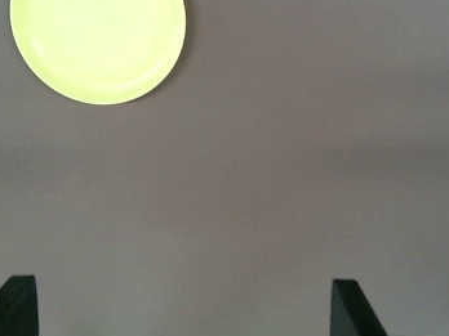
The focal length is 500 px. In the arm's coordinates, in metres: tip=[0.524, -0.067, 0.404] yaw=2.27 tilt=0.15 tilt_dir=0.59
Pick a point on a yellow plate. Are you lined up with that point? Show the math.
Yellow plate: pixel (97, 8)
Going straight down, the gripper lands at: (215, 67)
Gap right in the picture ~ -0.126 m
Gap up in the picture ~ 0.067 m
Picture right, in the arm's axes = (cos(yaw), sin(yaw)) = (cos(2.27), sin(2.27)) = (-0.644, 0.765)
Picture up, in the arm's axes = (-sin(yaw), cos(yaw)) = (-0.765, -0.644)
Move = gap right * picture right + gap up * picture up = -0.126 * (-0.644, 0.765) + 0.067 * (-0.765, -0.644) = (0.030, -0.140) m
New position = tip + move = (0.524, -0.067) + (0.030, -0.140) = (0.554, -0.207) m
Distance to move = sqrt(0.030**2 + (-0.140)**2) = 0.143 m
Lined up (within 0.02 m)? 0.143 >= 0.02, so no
